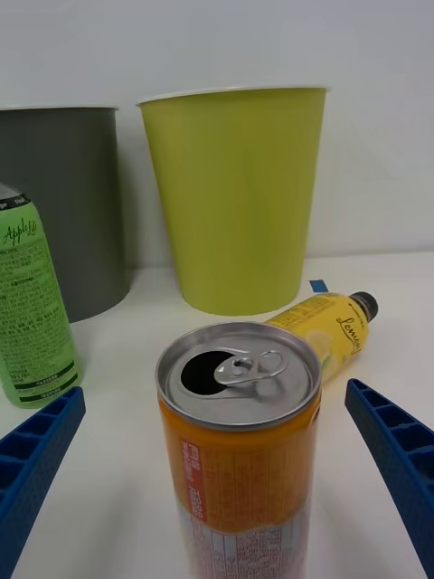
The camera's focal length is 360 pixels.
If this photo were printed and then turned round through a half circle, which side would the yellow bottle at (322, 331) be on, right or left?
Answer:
Left.
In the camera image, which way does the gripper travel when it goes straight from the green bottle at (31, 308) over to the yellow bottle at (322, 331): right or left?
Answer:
Right.
